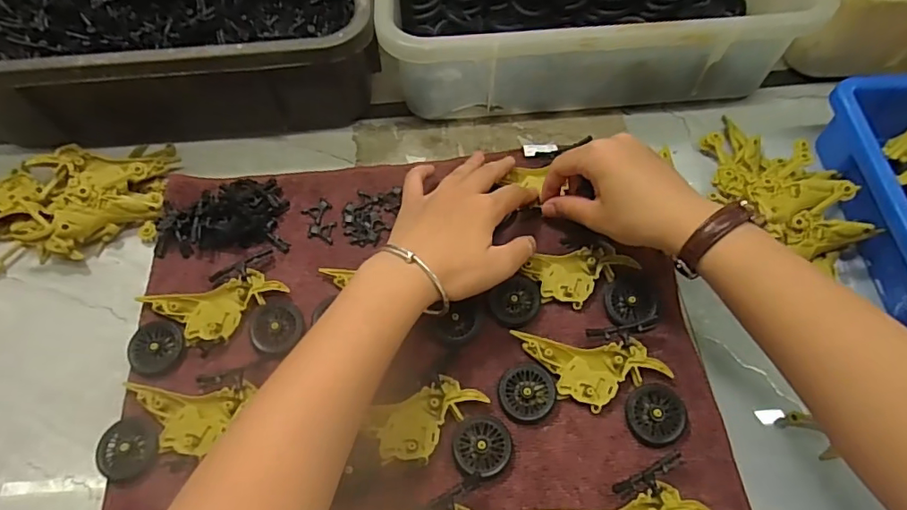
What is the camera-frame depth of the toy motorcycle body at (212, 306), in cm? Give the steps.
Edge pixels: (156, 313), (282, 282)
Real size across the line of sight ≈ 9.5 cm
Size in the image = sqrt((282 - 156)^2 + (313 - 282)^2) = 130 px
Focal length ≈ 530 px
Distance = focal length * real size / size in the image = 530 * 9.5 / 130 = 38.7 cm
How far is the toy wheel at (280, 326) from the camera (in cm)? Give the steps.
Edge pixels: (277, 296), (277, 356)
Real size across the line of sight ≈ 4.2 cm
Size in the image = 356 - 296 = 60 px
Distance = focal length * real size / size in the image = 530 * 4.2 / 60 = 37.1 cm
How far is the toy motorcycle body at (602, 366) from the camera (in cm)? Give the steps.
Edge pixels: (511, 330), (673, 377)
Real size across the line of sight ≈ 11.4 cm
Size in the image = sqrt((673 - 511)^2 + (377 - 330)^2) = 169 px
Distance = focal length * real size / size in the image = 530 * 11.4 / 169 = 35.8 cm
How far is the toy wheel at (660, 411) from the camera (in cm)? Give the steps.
Edge pixels: (656, 382), (656, 447)
Real size across the line of sight ≈ 4.2 cm
Size in the image = 447 - 382 = 65 px
Distance = focal length * real size / size in the image = 530 * 4.2 / 65 = 34.2 cm
